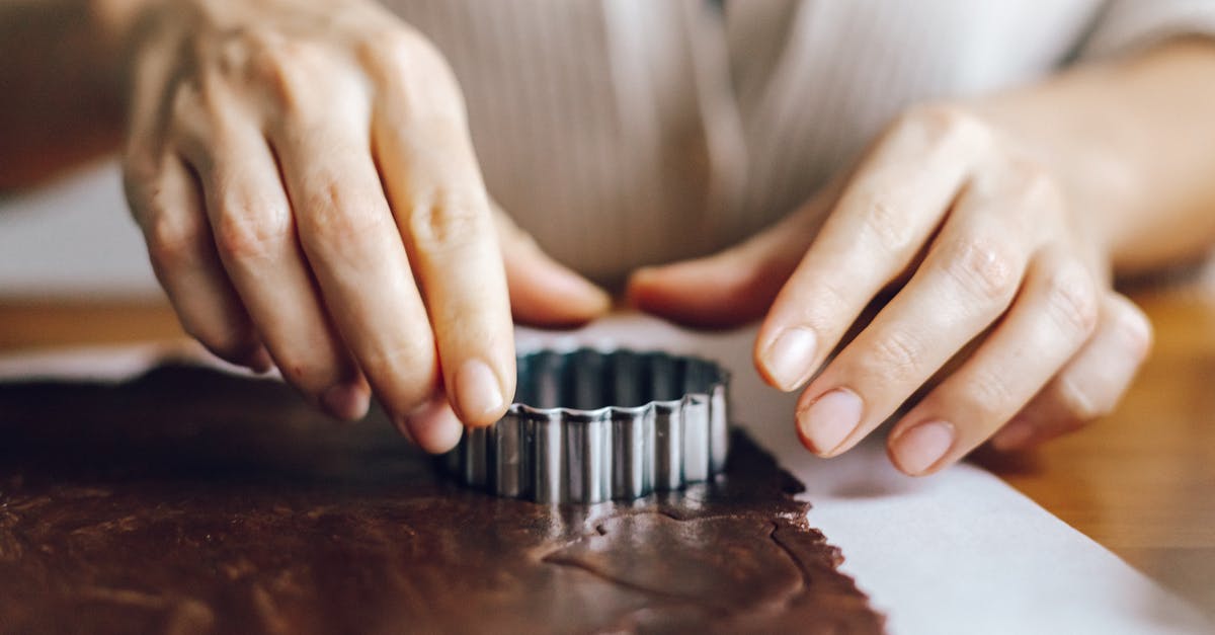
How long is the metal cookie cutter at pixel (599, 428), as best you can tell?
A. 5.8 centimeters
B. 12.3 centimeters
A
